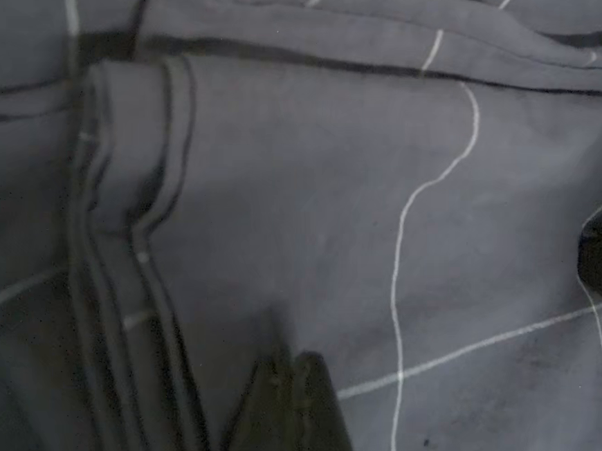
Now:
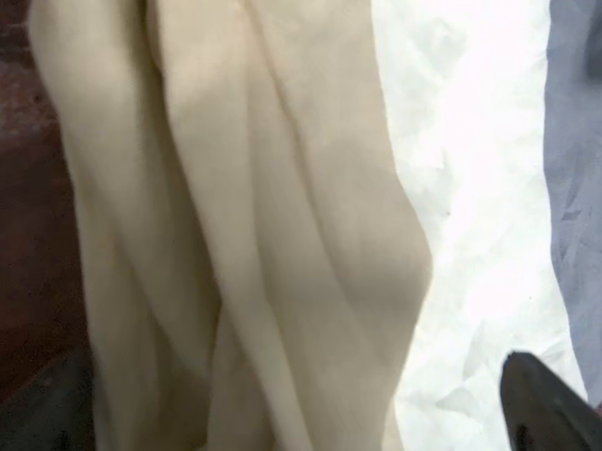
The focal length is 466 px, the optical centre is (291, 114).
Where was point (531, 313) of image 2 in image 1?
out of view
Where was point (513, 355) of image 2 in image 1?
moved
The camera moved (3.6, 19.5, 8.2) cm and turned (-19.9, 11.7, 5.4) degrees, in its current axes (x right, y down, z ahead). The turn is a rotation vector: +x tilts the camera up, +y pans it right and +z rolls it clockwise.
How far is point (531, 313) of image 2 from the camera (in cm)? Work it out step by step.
In image 1: out of view, so can't triangulate
Depth ≈ 18.9 cm
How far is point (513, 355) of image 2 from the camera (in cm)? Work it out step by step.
In image 1: it moved, so can't triangulate
Depth ≈ 9.0 cm
